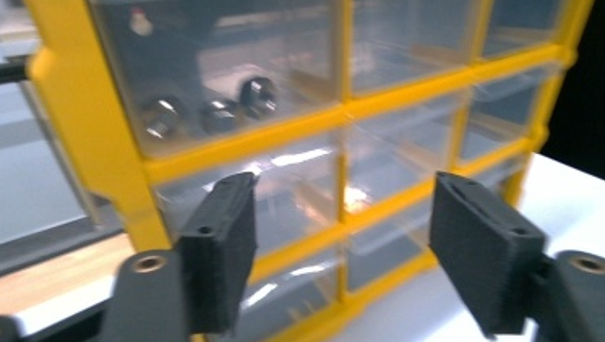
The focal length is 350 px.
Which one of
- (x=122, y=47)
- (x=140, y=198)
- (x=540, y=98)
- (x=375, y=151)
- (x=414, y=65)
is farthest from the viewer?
(x=540, y=98)

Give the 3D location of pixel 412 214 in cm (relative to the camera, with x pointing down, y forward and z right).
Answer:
(3.8, 30.2, 9.5)

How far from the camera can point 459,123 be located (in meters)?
0.292

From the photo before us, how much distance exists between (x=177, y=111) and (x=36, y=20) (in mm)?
60

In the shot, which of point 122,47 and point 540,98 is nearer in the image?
point 122,47

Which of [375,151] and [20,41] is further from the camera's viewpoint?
[20,41]

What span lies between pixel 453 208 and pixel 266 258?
0.171 meters

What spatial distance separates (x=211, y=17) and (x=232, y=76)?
29 millimetres

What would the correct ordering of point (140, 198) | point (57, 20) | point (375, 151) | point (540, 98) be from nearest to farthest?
point (57, 20), point (140, 198), point (375, 151), point (540, 98)

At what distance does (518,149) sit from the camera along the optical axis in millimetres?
358

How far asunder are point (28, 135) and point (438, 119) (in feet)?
4.457

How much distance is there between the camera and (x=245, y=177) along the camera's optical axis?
10.5 centimetres

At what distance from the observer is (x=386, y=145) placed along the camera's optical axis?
26.3 centimetres

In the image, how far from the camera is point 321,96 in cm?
20.5

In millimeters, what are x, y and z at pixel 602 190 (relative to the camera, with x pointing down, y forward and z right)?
(27, 468, 409)

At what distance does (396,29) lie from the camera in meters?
0.214

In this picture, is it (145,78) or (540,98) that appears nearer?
(145,78)

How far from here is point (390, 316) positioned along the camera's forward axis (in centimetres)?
32.9

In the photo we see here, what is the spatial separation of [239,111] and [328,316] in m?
0.209

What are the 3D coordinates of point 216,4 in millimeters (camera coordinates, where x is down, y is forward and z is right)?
(-72, 154, -37)

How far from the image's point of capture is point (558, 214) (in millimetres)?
434

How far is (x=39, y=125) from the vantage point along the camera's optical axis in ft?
3.865

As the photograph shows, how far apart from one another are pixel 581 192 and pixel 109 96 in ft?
1.849
